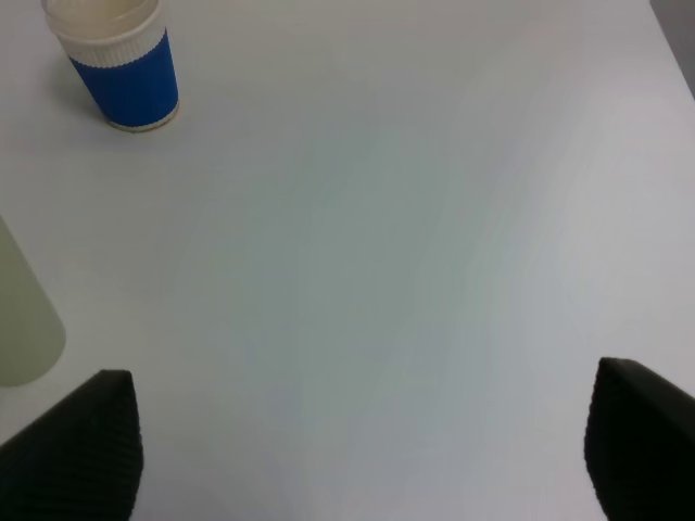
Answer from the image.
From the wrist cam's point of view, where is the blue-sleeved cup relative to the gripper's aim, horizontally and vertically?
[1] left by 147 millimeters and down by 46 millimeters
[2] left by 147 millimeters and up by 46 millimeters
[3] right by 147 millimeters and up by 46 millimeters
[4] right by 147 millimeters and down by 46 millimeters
[2] left by 147 millimeters and up by 46 millimeters

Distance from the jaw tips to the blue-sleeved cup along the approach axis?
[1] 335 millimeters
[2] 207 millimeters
[1] 335 millimeters

